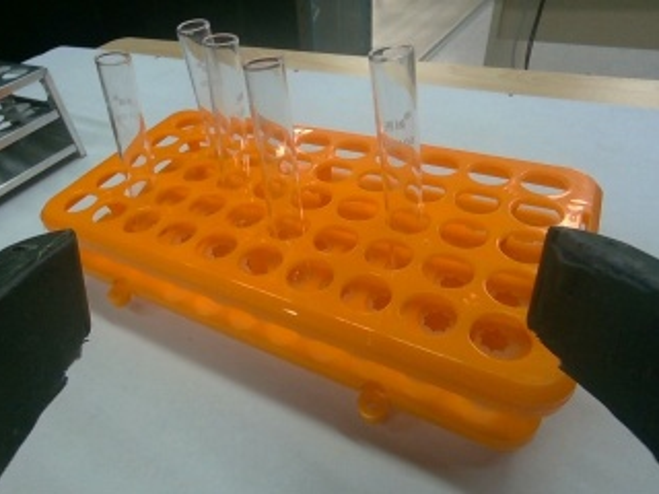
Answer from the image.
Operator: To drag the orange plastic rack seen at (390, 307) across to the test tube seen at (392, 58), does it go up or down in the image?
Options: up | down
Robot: up
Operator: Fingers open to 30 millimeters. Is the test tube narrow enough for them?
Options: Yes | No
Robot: Yes
